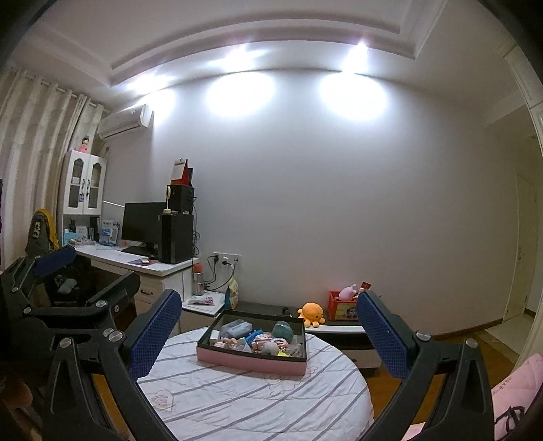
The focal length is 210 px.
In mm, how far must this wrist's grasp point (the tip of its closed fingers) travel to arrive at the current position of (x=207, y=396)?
390

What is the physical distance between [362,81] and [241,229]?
5.974ft

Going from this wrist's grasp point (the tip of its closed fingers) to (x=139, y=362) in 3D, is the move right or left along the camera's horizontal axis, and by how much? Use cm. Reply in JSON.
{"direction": "left", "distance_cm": 5.7}

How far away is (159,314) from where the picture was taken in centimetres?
9.0

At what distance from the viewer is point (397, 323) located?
0.273 feet

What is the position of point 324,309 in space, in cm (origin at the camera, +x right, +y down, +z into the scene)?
(45.7, 61.5, 155.0)

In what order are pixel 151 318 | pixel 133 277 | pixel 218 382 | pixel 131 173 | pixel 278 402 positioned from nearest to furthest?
pixel 151 318 < pixel 133 277 < pixel 278 402 < pixel 218 382 < pixel 131 173

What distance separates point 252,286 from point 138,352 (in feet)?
5.40

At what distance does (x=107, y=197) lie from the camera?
6.324 ft

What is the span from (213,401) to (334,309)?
1227 millimetres

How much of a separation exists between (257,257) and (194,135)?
124.7 cm

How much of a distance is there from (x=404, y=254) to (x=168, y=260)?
1870mm

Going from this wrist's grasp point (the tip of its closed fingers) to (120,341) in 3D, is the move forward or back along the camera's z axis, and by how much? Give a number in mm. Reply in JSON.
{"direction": "back", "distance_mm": 64}

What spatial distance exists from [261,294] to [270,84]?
188.6 centimetres

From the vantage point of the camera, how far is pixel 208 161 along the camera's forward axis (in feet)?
5.55

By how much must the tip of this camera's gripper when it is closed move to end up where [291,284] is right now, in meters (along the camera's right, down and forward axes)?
(0.192, 0.370, 1.491)

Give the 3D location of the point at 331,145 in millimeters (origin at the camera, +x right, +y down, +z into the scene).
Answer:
(521, -708, 1536)

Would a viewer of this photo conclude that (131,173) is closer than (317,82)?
No

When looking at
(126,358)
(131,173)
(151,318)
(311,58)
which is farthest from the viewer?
(131,173)

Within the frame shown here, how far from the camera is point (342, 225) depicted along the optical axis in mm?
1548

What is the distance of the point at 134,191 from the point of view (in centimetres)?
184.7

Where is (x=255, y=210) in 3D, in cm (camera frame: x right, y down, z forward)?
(-9.7, -17.3, 164.2)

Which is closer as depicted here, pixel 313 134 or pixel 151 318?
pixel 151 318

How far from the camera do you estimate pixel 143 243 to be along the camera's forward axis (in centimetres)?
173.2

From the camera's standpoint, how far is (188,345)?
0.51m

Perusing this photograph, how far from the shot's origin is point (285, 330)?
1.966ft

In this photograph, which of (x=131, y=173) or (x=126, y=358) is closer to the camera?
(x=126, y=358)
